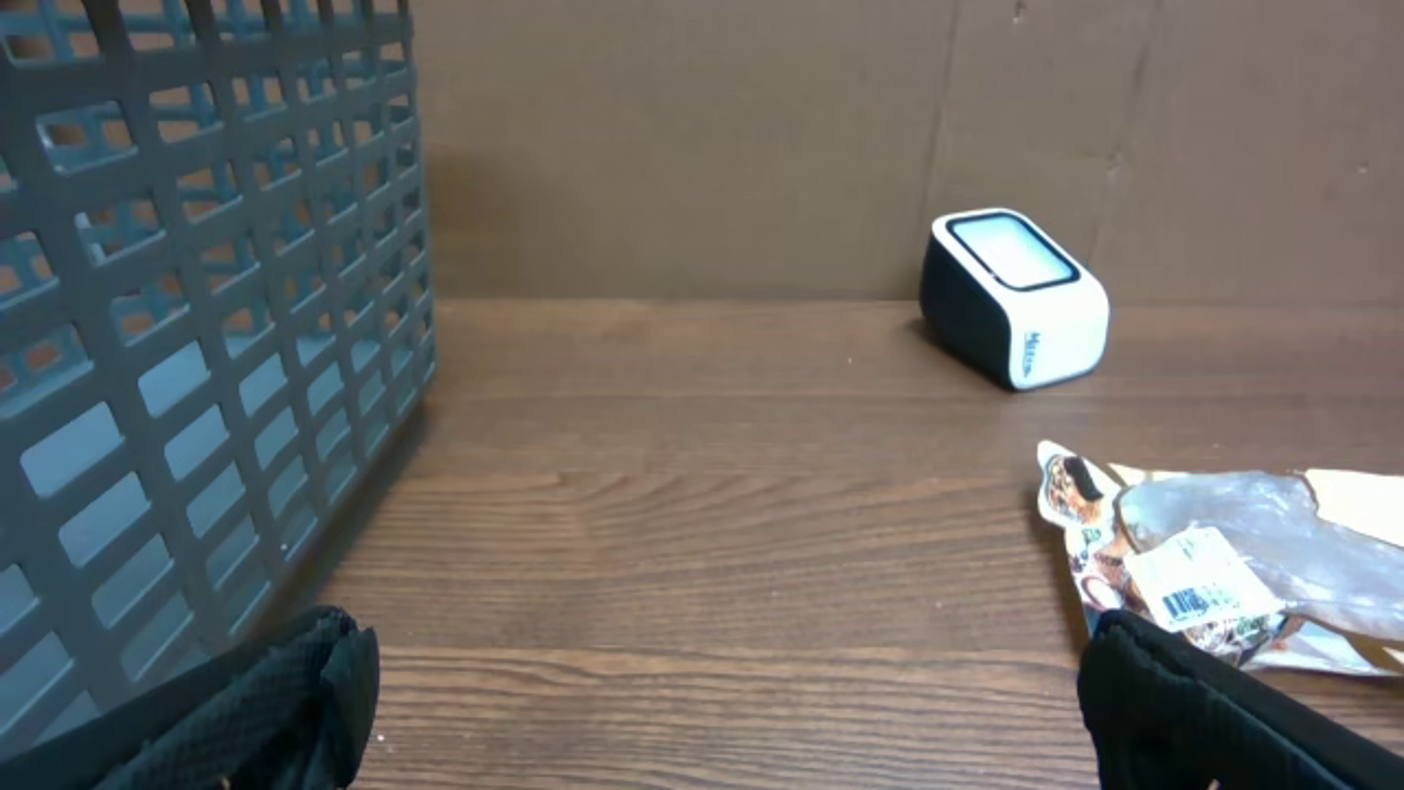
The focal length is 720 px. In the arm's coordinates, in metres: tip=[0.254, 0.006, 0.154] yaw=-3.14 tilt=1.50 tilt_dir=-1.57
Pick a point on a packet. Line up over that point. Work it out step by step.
Packet: at (1251, 558)
Spot straight below the gripper: below the image
Error right in the image ≈ 0.229 m
Error up in the image ≈ 0.155 m
Image right, in the arm's axes = (cos(yaw), sin(yaw)) = (cos(-3.14), sin(-3.14)) = (-1.000, -0.002)
Image up, in the arm's axes = (-sin(yaw), cos(yaw)) = (0.002, -1.000)
Move = error right × image right + error up × image up = 0.229 × (-1.000, -0.002) + 0.155 × (0.002, -1.000) = (-0.229, -0.155) m
Target = tip + move = (0.254, 0.006) + (-0.229, -0.155) = (0.025, -0.149) m
Distance to move = √((-0.229)² + (-0.155)²) = 0.277 m
Already lined up (within 0.02 m)? 0.277 ≥ 0.02, so no
